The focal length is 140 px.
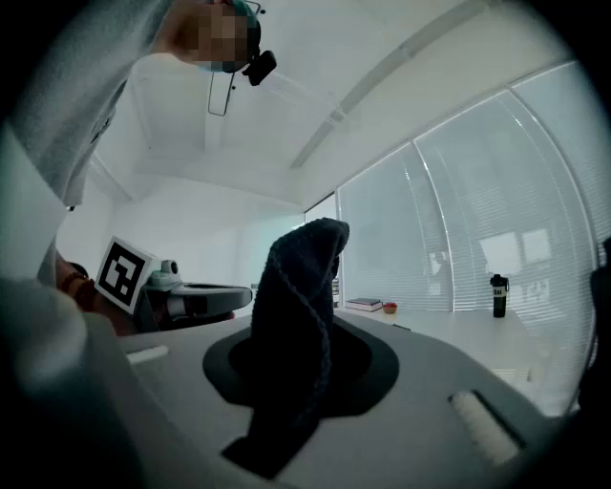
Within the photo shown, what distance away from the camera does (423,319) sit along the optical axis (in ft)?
2.077

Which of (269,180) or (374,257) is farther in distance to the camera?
(269,180)

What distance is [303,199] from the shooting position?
2700 millimetres

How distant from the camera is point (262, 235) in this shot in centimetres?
223.6

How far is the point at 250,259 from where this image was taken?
6.745 ft

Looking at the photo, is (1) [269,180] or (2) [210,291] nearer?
(2) [210,291]

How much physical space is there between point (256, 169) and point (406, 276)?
280.3 cm

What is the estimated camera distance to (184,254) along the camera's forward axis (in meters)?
1.617

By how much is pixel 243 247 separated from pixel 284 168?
70.81 inches

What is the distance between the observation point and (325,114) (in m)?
1.780

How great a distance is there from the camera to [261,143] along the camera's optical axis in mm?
2193

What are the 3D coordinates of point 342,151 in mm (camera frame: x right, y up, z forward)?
(488, 1264, 1865)

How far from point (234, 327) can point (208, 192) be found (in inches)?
101.11

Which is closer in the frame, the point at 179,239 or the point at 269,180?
the point at 179,239

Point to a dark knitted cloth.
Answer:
[298, 307]

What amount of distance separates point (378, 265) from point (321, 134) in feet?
7.453

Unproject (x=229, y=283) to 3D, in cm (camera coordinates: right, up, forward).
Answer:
(-109.8, -61.6, 182.1)

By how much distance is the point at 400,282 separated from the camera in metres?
1.071
